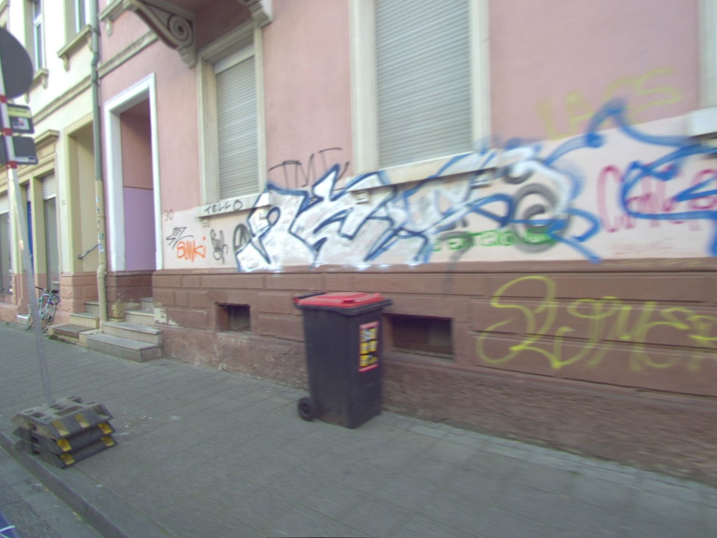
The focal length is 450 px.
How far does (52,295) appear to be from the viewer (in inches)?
361

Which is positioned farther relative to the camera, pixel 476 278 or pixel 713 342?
pixel 476 278

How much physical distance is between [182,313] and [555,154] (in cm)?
482

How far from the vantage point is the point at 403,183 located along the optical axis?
12.8 ft

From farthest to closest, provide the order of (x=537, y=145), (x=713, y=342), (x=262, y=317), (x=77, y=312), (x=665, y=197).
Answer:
(x=77, y=312) → (x=262, y=317) → (x=537, y=145) → (x=665, y=197) → (x=713, y=342)

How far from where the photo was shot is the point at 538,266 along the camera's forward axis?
3187mm

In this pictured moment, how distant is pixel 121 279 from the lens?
7.28 metres

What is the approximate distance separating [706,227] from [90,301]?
9.47 m

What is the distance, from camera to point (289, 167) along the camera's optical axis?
473 centimetres

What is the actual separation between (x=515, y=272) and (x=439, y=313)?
0.68 meters

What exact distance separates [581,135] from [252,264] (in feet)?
11.3

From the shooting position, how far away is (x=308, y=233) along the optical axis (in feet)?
15.0

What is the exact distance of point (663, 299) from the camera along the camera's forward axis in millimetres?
2802

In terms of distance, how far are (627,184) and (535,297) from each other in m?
0.88

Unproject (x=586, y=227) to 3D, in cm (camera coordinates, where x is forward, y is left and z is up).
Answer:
(308, -150, 26)

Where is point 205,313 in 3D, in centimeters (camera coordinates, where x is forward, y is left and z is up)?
(558, 196, -55)

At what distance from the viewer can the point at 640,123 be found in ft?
9.47

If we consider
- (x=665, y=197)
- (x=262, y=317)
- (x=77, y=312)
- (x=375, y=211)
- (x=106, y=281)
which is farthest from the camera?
(x=77, y=312)

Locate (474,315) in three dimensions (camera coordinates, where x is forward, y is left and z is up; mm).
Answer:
(3460, -871, -345)

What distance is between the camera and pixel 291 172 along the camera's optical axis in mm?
4685

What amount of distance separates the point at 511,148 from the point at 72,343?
25.1ft

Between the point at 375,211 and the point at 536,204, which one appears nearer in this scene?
the point at 536,204

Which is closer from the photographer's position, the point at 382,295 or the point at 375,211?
the point at 382,295
